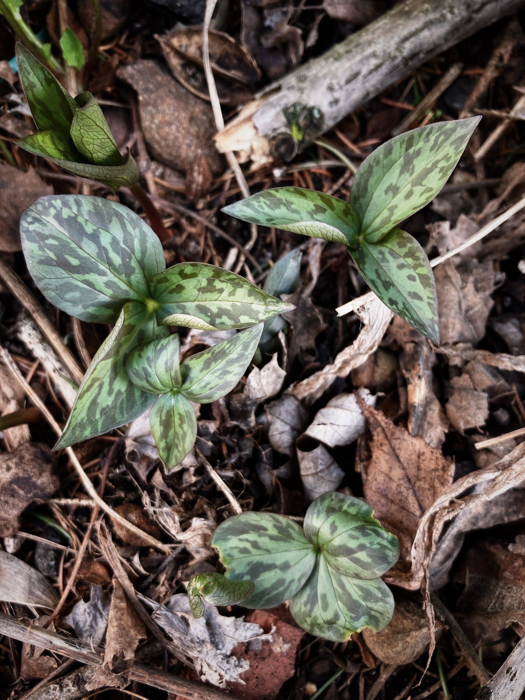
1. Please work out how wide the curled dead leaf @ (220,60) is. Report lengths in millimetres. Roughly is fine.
34
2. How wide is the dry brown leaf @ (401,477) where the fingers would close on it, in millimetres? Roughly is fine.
40
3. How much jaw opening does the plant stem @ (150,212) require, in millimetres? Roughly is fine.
6
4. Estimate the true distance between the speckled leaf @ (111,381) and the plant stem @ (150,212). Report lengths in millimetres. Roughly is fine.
89
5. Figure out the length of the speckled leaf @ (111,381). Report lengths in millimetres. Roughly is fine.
62
